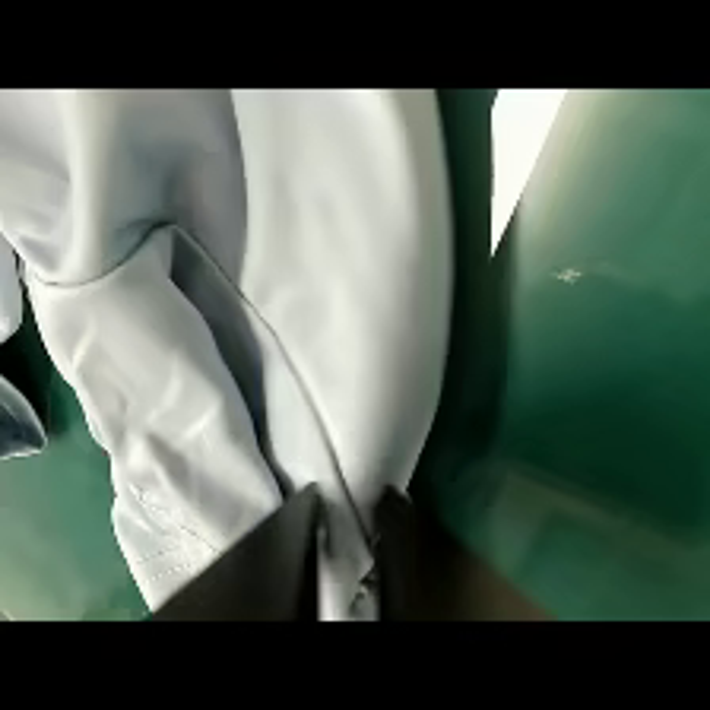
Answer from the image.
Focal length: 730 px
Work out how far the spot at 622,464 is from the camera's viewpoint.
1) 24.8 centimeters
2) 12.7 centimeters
2
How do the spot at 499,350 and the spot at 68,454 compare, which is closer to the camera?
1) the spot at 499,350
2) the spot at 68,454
1
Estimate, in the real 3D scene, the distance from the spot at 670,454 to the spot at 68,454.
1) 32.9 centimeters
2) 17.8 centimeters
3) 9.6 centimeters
2
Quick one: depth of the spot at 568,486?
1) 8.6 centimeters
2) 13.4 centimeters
2
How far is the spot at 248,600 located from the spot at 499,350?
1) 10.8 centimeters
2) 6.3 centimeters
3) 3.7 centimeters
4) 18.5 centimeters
2
